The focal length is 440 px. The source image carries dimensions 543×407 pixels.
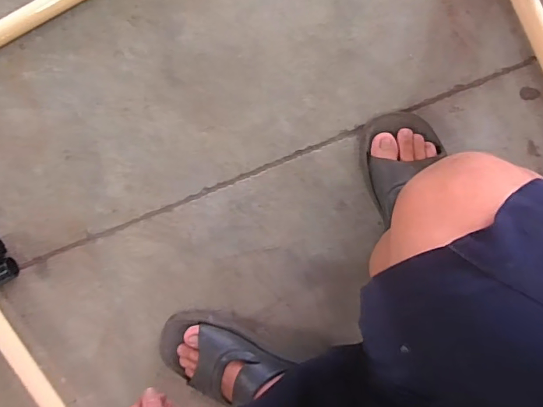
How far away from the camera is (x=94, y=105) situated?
0.59 meters

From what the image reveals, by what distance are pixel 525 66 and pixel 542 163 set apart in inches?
5.49

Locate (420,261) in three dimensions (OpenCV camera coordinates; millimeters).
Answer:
(68, 25, 209)

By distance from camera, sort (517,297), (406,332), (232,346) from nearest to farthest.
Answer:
(517,297) < (406,332) < (232,346)

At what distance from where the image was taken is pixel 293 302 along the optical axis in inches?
26.73

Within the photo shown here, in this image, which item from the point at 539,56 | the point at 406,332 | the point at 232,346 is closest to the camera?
the point at 406,332

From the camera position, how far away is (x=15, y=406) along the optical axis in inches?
29.41

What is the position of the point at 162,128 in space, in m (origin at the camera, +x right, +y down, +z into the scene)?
(-0.153, -0.106, 0.596)

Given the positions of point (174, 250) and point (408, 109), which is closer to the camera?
point (408, 109)

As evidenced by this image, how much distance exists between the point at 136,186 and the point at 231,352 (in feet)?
0.90

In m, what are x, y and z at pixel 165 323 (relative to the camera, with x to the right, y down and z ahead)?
(-0.161, 0.177, 0.683)

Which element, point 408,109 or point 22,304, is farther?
point 22,304

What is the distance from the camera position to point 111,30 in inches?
21.70

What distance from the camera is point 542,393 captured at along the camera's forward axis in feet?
0.73

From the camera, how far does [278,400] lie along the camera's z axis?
0.46 metres

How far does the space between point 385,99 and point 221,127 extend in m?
0.23

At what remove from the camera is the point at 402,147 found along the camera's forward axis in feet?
1.91

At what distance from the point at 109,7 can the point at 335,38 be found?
300mm

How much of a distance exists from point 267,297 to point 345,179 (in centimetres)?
21.4

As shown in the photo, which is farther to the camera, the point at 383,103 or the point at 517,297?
the point at 383,103

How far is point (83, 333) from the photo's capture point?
0.70 metres

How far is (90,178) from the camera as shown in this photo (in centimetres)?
61.7

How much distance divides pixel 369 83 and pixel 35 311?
60.5 cm
